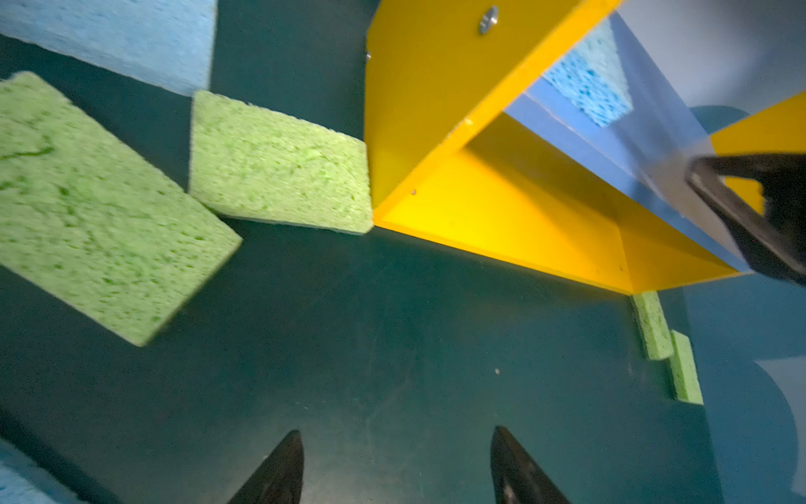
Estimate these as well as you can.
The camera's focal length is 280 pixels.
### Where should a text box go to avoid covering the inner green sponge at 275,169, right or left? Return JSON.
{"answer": "right"}

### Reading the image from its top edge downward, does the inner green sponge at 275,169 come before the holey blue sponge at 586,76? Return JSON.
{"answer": "no"}

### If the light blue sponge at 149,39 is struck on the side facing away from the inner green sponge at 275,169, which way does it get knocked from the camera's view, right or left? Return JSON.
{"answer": "right"}

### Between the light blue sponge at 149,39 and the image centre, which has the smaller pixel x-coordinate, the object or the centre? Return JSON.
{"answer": "the object"}

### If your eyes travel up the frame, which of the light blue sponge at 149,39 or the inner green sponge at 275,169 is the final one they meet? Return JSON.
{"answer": "the light blue sponge"}

